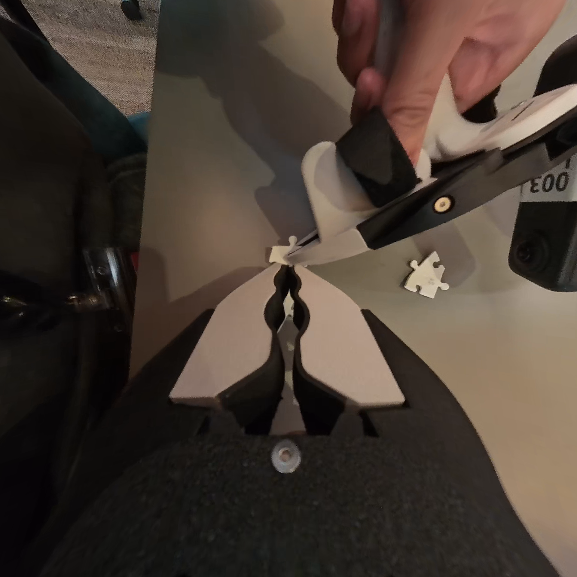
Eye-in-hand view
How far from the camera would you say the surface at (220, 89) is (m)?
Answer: 0.192 m.
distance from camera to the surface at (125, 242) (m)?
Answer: 0.168 m.
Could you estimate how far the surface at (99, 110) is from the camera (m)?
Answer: 0.217 m.
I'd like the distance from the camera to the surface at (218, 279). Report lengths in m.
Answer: 0.166 m.
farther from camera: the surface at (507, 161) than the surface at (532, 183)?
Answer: No.
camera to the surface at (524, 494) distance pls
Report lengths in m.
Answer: 0.170 m.
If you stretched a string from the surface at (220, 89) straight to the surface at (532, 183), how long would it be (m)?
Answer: 0.223 m.
